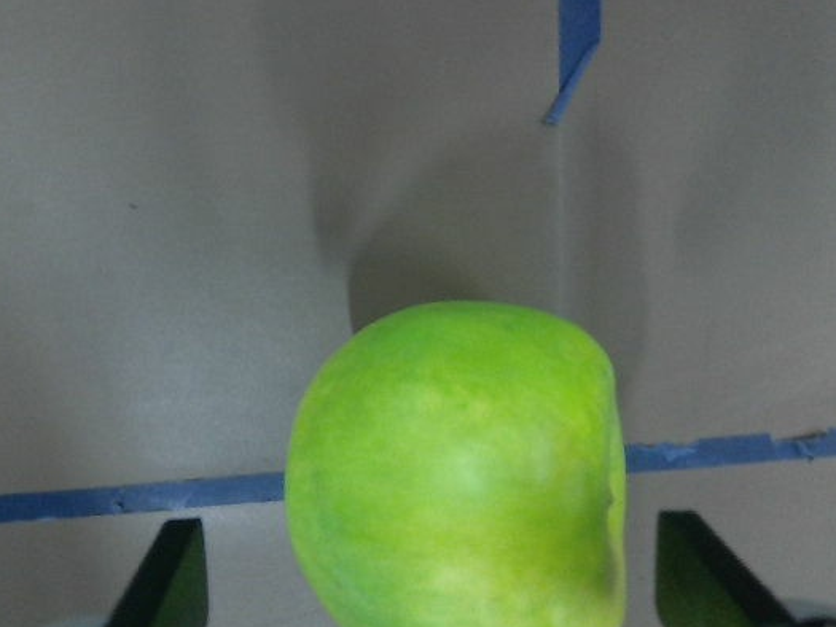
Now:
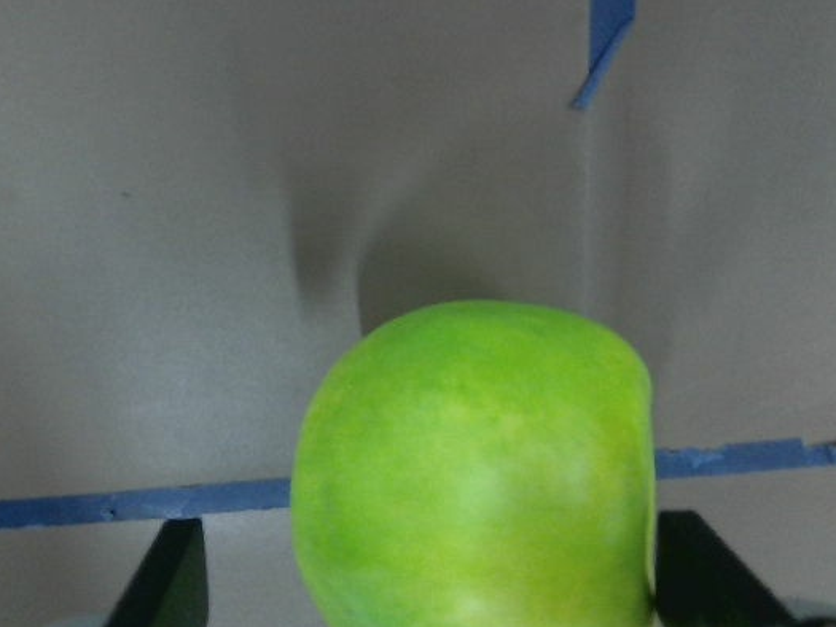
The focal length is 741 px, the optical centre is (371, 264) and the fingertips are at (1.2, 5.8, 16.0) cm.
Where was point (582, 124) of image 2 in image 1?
[554, 140]
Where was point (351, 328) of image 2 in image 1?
[342, 329]
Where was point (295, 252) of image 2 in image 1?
[289, 259]
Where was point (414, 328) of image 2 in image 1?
[395, 325]
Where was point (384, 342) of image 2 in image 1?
[368, 339]
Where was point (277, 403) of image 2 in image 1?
[275, 401]
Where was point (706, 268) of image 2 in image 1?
[674, 272]
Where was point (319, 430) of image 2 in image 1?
[309, 420]
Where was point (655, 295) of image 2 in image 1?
[626, 297]
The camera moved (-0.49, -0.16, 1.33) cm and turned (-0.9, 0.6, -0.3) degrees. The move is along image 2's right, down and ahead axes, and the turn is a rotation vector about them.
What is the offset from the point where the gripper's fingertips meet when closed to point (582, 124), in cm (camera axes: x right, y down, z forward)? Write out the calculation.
Match in image 1: (554, 140)
Lens distortion: small
Without the rotation = (554, 140) rotated by (0.9, -0.6, 0.3) degrees = (547, 129)
Shift in x = 547 - 582 = -35 px
Pixels from centre = 547 - 371 = 176 px
Depth = (focal length · move right - pixels from centre · move ahead) / shift = (741 · (-0.49) - 176 · 1.33) / (-35) = (-363.09 - 234.08) / (-35) = -597.17 / (-35) = 17.1 cm
Right of the camera = (x - centre x) · depth / focal length = (582 - 371) · 17.1 / 741 = 4.9 cm
Down from the camera = (y - centre y) · depth / focal length = (124 - 264) · 17.1 / 741 = -3.2 cm
From the fingertips = (right, down, depth) - fingertips = (4.9, -3.2, 17.1) - (1.2, 5.8, 16.0) = (3.7, -9.0, 1.1) cm
Between the fingers? no
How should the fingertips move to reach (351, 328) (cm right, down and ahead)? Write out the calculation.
Match in image 1: (342, 329)
Lens distortion: small
Without the rotation = (342, 329) rotated by (0.9, -0.6, 0.3) degrees = (334, 317)
Shift in x = 334 - 351 = -17 px
Pixels from centre = 334 - 371 = -37 px
Depth = (focal length · move right - pixels from centre · move ahead) / shift = (741 · (-0.49) - (-37) · 1.33) / (-17) = (-363.09 - (-49.21)) / (-17) = -313.88 / (-17) = 18.5 cm
Right of the camera = (x - centre x) · depth / focal length = (351 - 371) · 18.5 / 741 = -0.5 cm
Down from the camera = (y - centre y) · depth / focal length = (328 - 264) · 18.5 / 741 = 1.6 cm
From the fingertips = (right, down, depth) - fingertips = (-0.5, 1.6, 18.5) - (1.2, 5.8, 16.0) = (-1.7, -4.2, 2.5) cm
Between the fingers? no
